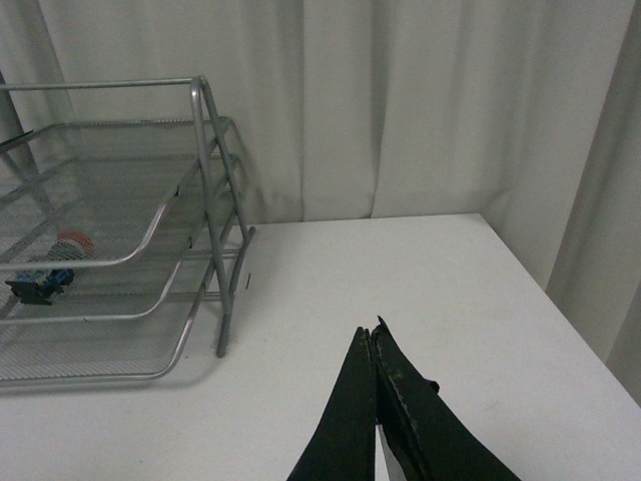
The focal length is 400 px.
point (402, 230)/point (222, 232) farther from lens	point (402, 230)
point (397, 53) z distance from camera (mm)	528
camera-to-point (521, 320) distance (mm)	470
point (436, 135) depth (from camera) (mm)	600
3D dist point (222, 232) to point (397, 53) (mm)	330
